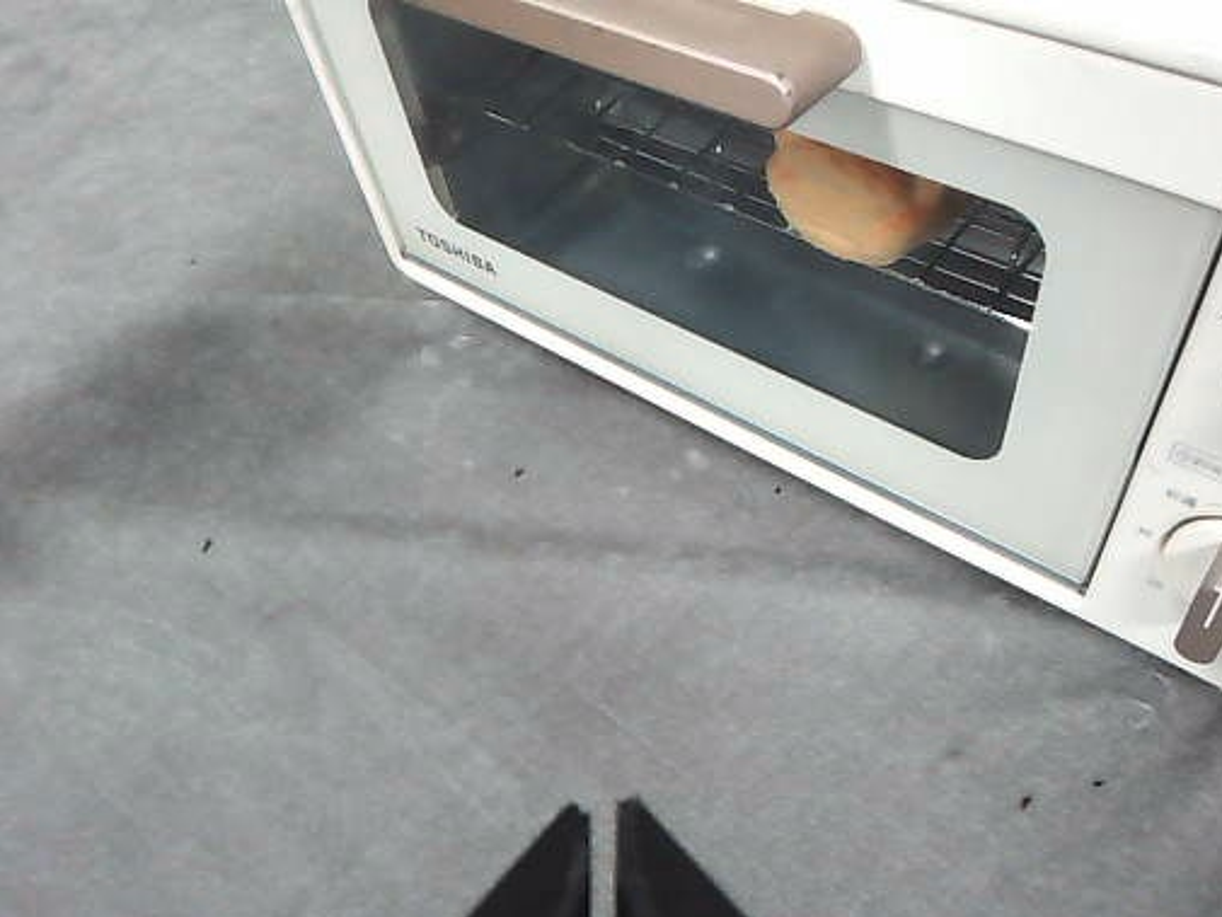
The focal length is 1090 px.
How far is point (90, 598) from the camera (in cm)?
42.4
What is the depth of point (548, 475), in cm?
42.4
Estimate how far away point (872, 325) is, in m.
0.403
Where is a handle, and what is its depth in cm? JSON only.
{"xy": [748, 61], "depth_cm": 22.0}
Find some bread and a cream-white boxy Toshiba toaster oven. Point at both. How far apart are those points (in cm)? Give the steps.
Bread: at (838, 218), depth ≈ 29.6 cm
Cream-white boxy Toshiba toaster oven: at (1058, 400), depth ≈ 27.1 cm
Difference across the image ≈ 7.2 cm
Depth difference = 29.6 − 27.1 = 2.5 cm
Total distance = √(difference across the image² + depth difference²) = √(7.2² + 2.5²) = 7.6 cm
